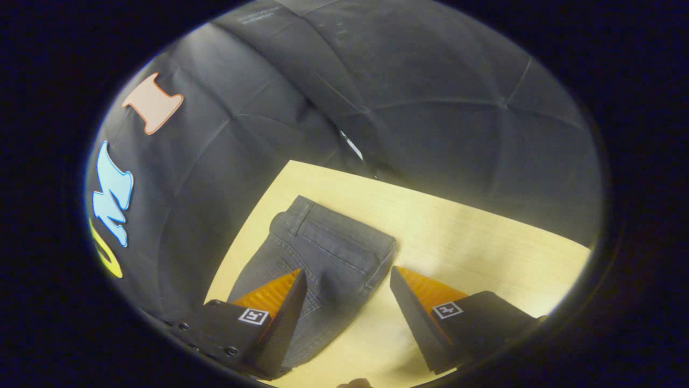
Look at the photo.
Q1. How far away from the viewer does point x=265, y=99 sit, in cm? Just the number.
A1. 46

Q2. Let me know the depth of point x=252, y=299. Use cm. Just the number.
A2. 9

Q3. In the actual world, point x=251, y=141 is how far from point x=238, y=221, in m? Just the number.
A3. 0.34

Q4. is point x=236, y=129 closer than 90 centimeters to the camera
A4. Yes.

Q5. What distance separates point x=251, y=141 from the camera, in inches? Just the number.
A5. 20

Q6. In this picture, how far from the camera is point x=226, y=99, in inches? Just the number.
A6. 15

